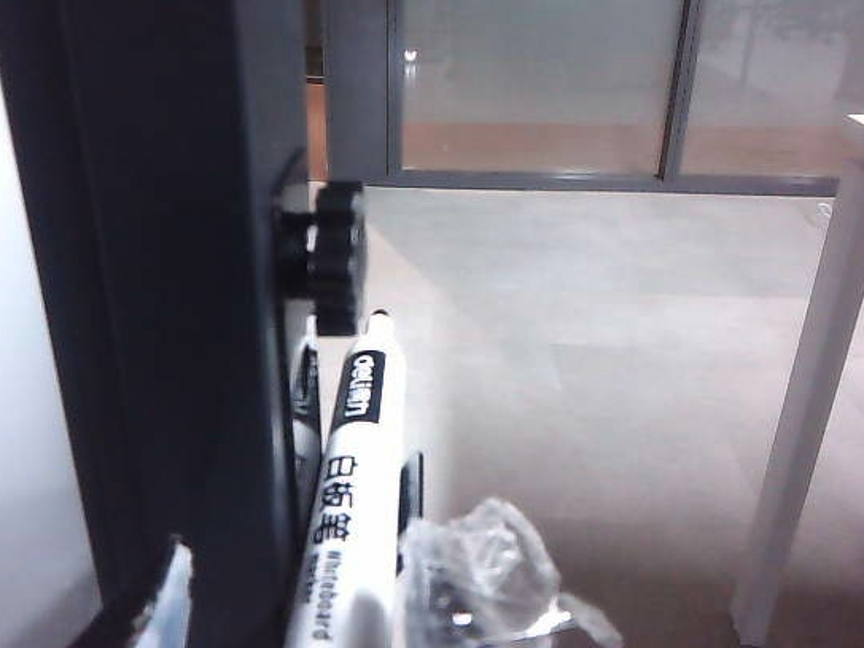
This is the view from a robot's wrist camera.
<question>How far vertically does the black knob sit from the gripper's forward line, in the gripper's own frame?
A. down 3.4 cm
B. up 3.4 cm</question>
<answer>B.</answer>
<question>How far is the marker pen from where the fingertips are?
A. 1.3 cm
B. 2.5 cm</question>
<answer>B.</answer>
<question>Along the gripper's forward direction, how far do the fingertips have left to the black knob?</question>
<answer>1.7 cm</answer>
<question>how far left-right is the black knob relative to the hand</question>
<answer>right 0.4 cm</answer>
